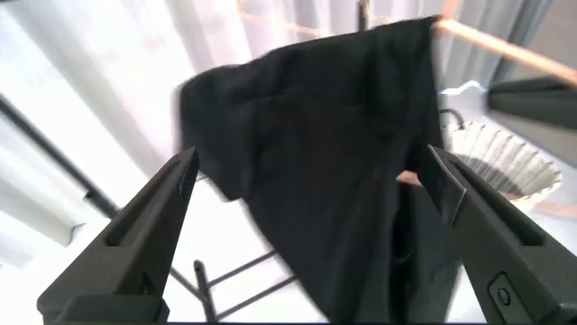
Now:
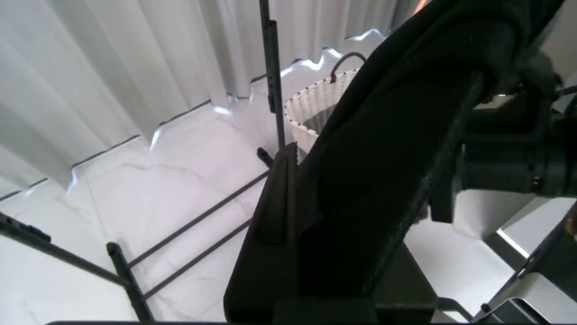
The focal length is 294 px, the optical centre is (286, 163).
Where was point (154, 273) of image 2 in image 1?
[229, 296]
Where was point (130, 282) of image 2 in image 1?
[208, 299]
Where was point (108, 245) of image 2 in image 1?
[195, 262]
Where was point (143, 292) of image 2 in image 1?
[218, 311]
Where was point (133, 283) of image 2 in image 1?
[210, 302]
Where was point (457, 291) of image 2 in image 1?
out of view
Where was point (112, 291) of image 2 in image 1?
[192, 304]
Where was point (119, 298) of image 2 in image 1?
[197, 312]
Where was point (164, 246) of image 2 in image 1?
[241, 272]
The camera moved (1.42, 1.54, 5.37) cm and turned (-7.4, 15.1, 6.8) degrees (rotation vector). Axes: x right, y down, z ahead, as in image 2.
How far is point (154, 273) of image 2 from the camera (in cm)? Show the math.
In image 1: (229, 296)
Lens distortion: small
Without the rotation = (229, 296) rotated by (7.4, -15.1, -6.8) degrees = (163, 272)
Parallax in x = 163 - 154 = 9 px, too small to triangulate
Estimated depth ≈ 109.5 cm
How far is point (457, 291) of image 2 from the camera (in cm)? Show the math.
In image 1: out of view, so can't triangulate
Estimated depth ≈ 104.2 cm
